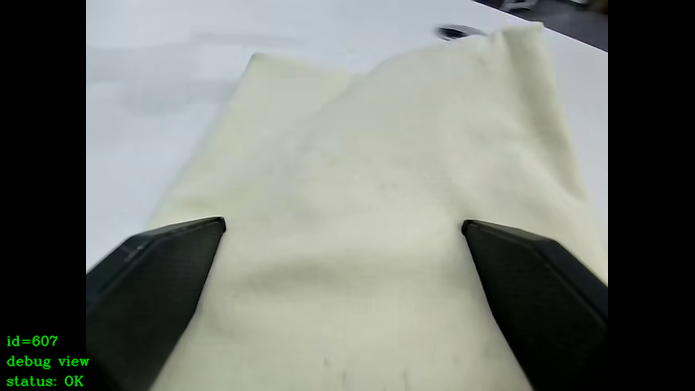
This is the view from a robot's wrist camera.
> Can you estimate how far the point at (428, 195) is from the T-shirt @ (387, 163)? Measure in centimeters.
2.2 centimetres
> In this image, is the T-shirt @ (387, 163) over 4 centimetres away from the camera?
yes
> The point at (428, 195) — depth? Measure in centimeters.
10.3 centimetres
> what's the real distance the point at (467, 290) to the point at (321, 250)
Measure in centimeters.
5.2 centimetres
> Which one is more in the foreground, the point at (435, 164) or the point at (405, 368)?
the point at (405, 368)
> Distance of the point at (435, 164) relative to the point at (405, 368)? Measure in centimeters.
7.8 centimetres
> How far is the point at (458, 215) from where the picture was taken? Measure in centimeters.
10.0 centimetres
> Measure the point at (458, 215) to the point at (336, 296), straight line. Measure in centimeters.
5.9 centimetres
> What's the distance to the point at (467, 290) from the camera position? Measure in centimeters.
8.5 centimetres
